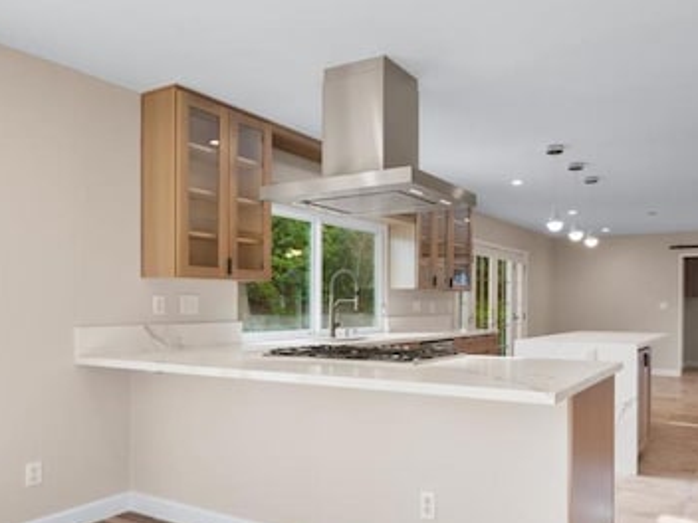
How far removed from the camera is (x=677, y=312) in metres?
8.66

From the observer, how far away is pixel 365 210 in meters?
3.46

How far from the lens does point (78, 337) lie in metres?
3.25

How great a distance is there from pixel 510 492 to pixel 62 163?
105 inches

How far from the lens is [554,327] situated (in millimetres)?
9765

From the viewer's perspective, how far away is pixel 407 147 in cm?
294

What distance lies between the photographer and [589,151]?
421 cm

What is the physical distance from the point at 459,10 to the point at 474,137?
1.74 meters

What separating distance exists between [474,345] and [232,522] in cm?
335

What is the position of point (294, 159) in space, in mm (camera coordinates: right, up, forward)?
(-360, 735, 4480)

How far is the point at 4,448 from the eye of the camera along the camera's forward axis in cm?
299

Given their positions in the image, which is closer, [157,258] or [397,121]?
[397,121]

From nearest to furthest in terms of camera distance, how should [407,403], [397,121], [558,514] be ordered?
1. [558,514]
2. [407,403]
3. [397,121]

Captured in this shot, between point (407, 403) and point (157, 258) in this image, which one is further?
point (157, 258)

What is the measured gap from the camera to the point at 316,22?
2.56 meters

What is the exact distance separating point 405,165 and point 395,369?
109cm

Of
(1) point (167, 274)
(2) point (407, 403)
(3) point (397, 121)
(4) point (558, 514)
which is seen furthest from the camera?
(1) point (167, 274)

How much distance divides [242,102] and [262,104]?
0.11m

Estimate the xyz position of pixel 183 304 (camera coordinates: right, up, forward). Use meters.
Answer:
(-0.95, -0.27, 3.71)

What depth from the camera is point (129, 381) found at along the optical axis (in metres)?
3.53

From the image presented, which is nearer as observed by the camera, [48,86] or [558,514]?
[558,514]

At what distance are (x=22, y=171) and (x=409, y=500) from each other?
236cm

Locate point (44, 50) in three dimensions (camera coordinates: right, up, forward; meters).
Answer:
(-1.36, 0.96, 3.08)
